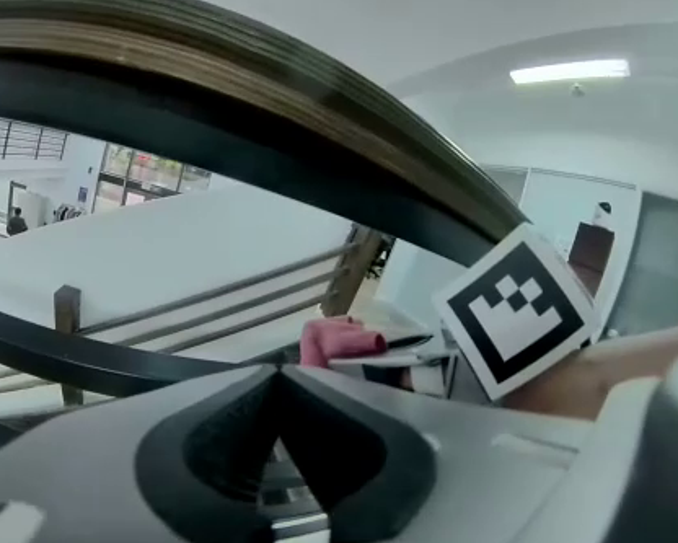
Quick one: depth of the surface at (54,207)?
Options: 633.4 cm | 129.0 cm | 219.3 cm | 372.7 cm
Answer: 372.7 cm
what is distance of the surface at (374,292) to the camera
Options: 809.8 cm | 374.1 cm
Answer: 374.1 cm
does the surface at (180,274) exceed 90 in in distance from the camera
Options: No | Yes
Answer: No
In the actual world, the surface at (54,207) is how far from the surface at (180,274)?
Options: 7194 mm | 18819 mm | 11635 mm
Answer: 7194 mm
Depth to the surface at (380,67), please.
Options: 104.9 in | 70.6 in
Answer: 70.6 in
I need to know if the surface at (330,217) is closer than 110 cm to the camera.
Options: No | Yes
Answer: No
